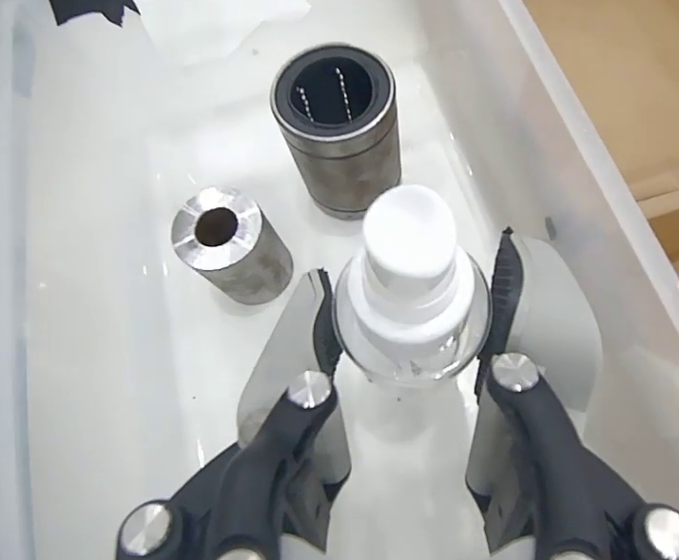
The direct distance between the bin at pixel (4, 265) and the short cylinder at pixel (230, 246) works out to three inches.
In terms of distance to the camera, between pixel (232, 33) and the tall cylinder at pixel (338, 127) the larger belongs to pixel (232, 33).
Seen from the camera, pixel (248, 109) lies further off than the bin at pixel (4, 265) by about five inches.
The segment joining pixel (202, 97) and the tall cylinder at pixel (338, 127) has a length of five inches.
